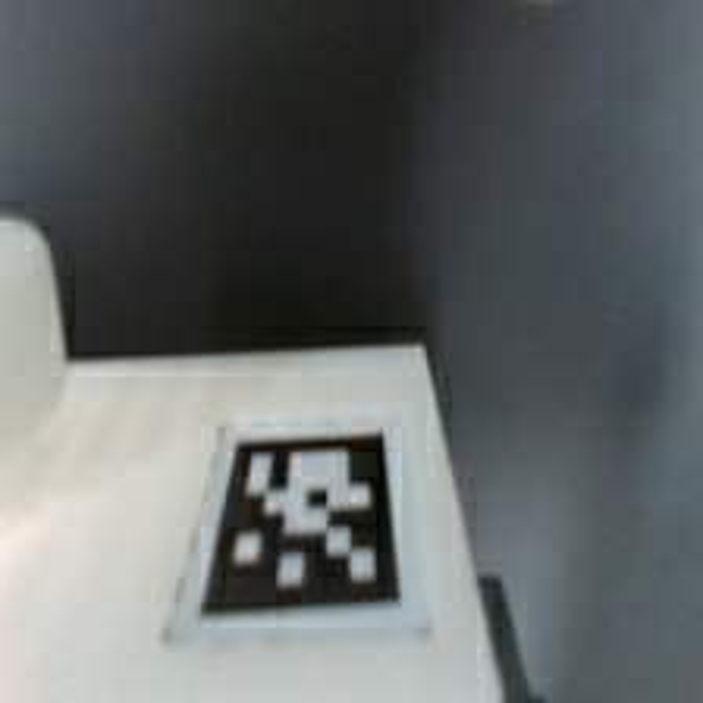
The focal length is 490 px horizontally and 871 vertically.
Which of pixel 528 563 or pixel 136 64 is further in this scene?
pixel 528 563

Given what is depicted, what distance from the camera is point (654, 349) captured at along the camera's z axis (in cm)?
9.3

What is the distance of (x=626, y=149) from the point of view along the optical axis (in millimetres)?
86

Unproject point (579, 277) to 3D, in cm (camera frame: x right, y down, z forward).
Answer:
(4.1, -0.7, 9.1)

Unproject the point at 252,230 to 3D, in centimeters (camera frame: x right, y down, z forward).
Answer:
(-1.9, -1.2, 8.9)

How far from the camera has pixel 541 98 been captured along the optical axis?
0.276ft

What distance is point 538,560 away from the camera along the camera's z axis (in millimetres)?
104

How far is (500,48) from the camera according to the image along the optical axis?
83 mm

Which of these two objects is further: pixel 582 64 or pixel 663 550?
pixel 663 550

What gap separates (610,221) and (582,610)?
48 mm

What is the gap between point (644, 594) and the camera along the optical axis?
0.346 feet

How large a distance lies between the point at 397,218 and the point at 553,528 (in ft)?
0.162

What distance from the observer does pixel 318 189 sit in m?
0.088

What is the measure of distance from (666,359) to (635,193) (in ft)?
0.066

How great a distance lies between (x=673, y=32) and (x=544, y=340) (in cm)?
3.5

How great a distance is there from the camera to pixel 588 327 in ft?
0.304
